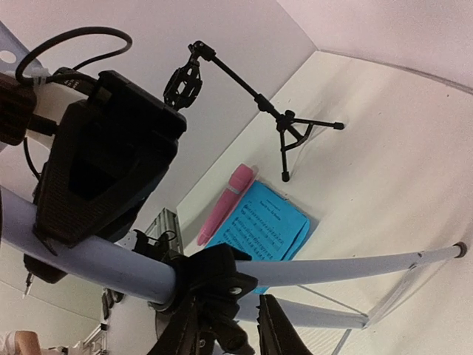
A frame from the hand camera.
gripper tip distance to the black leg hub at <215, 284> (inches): 0.4
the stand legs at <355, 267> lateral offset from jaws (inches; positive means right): 2.9
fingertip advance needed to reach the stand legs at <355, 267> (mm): 34
